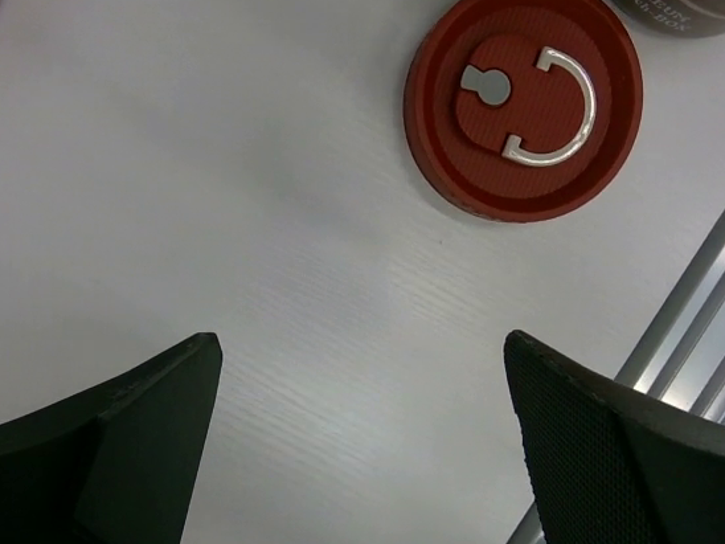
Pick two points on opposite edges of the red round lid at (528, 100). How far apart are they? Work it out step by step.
Real span ≈ 11.5 cm
Endpoints: (420, 46), (629, 151)
Span in pixels = √((629 - 420)² + (151 - 46)²) = 234 px
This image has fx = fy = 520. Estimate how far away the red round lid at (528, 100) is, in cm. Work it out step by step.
Depth = focal length × real span / span in pixels = 520 × 11.5 / 234 = 25.6 cm
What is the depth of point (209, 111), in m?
0.250
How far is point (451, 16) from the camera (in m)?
0.236
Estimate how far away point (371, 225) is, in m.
0.267
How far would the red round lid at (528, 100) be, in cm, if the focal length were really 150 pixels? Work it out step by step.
Depth = focal length × real span / span in pixels = 150 × 11.5 / 234 = 7.4 cm
